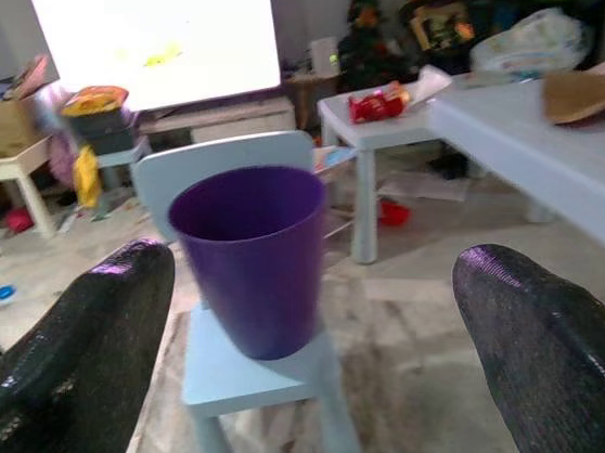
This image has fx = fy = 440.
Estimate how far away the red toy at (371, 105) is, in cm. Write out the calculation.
Actual size ≈ 18.9 cm
Edge pixels: (349, 113), (409, 94)
Size in pixels = √((409 − 349)² + (113 − 94)²) = 63 px
Depth = focal length × actual size / size in pixels = 440 × 18.9 / 63 = 132.0 cm
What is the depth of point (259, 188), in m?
0.860
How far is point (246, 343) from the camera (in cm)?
79.7
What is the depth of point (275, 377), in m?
0.800
